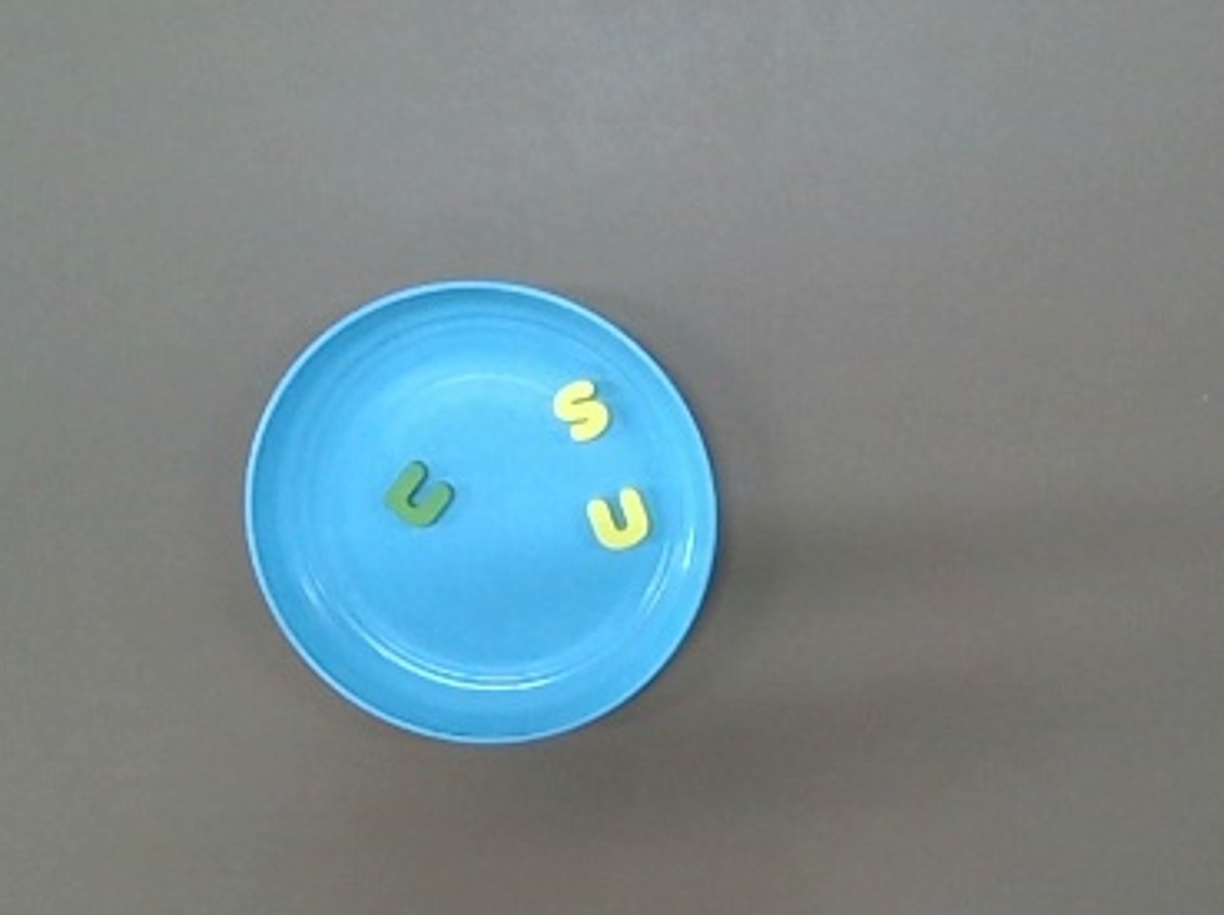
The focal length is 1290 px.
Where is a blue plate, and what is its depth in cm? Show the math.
Location: (482, 525)
Endpoints: (250, 512), (714, 512)
Apparent size = 714 − 250 = 464 px
Actual size ≈ 19.6 cm
Distance = focal length × actual size ÷ apparent size = 1290 × 19.6 ÷ 464 = 54.5 cm
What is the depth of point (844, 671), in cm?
57.6
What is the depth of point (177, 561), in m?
0.57
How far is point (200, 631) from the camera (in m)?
0.58
